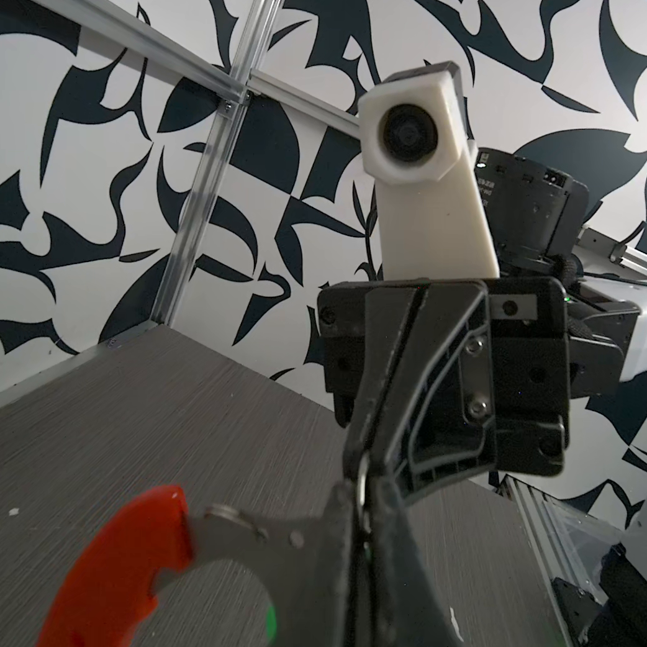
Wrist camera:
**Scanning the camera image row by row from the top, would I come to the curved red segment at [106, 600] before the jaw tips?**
No

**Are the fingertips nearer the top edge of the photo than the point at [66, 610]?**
Yes

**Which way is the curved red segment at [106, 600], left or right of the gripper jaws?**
Left

